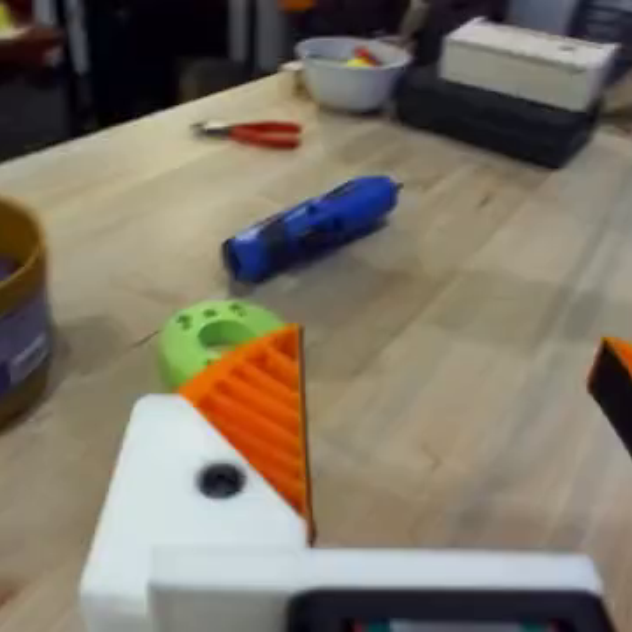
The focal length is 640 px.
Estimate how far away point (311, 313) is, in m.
0.49
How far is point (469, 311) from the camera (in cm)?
51.3
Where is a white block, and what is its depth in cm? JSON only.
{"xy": [538, 67], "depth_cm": 76.8}
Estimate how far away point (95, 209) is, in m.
0.60
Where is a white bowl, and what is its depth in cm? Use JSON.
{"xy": [350, 88], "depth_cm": 83.4}
